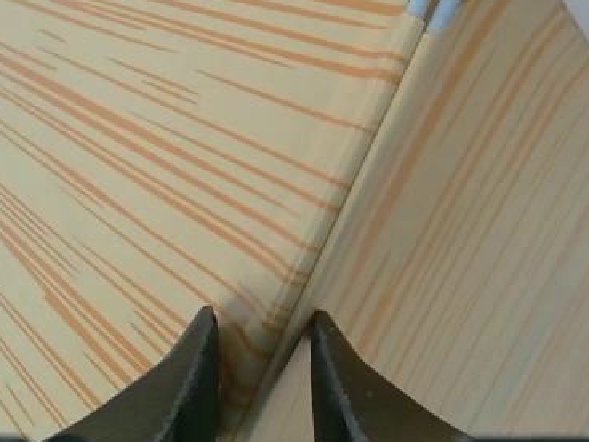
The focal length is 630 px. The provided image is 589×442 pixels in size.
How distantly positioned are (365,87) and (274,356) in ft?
0.20

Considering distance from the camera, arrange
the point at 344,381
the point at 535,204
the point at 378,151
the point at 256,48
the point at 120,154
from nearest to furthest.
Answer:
the point at 344,381, the point at 378,151, the point at 256,48, the point at 120,154, the point at 535,204

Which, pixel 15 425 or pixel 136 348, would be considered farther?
pixel 15 425

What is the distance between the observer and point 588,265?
0.852 feet

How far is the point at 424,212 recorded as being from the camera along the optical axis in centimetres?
16.1

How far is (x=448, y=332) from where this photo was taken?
19.5 centimetres

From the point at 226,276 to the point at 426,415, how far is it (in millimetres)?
70

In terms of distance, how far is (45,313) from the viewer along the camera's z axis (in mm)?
189

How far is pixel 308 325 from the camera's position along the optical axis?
5.53 inches

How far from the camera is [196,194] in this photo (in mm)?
157

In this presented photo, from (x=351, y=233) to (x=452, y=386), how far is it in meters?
0.10

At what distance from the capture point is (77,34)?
208 millimetres

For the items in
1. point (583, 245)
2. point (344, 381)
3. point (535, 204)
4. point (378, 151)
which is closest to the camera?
point (344, 381)

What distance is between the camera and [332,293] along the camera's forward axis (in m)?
0.14

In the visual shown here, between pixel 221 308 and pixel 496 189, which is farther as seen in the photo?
pixel 496 189

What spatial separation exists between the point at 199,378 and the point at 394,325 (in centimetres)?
7.9

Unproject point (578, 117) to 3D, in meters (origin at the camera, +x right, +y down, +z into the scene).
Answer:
(0.091, -0.033, 0.205)

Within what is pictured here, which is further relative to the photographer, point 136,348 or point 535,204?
point 535,204

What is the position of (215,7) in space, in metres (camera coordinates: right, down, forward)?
(-0.021, -0.057, 0.167)

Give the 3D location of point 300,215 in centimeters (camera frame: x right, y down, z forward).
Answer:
(0.1, -0.1, 13.6)

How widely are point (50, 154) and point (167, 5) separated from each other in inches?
2.51

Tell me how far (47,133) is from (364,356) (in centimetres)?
12.8

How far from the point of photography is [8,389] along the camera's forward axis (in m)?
0.19
